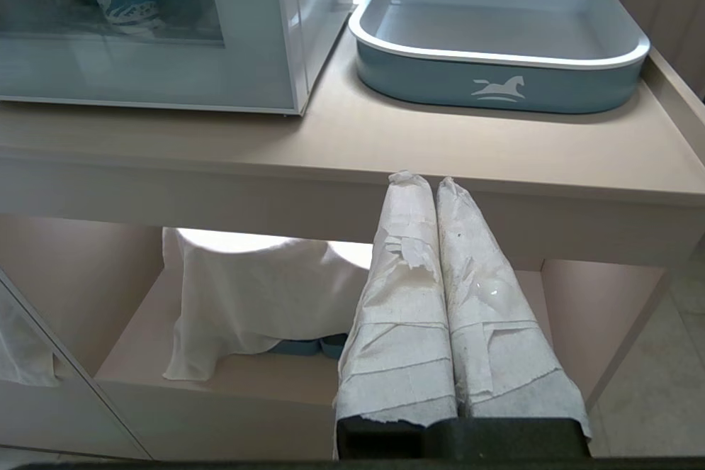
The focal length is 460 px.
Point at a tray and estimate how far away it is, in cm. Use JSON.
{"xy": [484, 41], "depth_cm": 65.8}
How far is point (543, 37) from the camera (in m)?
0.67
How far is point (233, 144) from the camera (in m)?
0.46
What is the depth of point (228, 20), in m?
0.42
